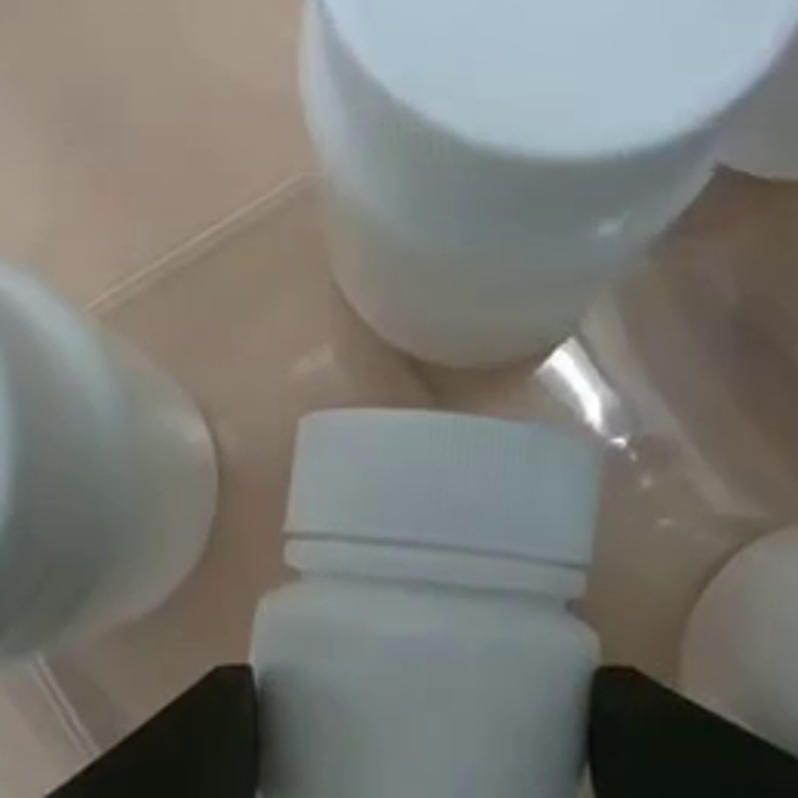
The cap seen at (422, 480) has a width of fourteen millimetres.
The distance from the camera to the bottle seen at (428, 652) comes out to one hundred two millimetres.
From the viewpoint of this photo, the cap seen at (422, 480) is one hundred five millimetres away.
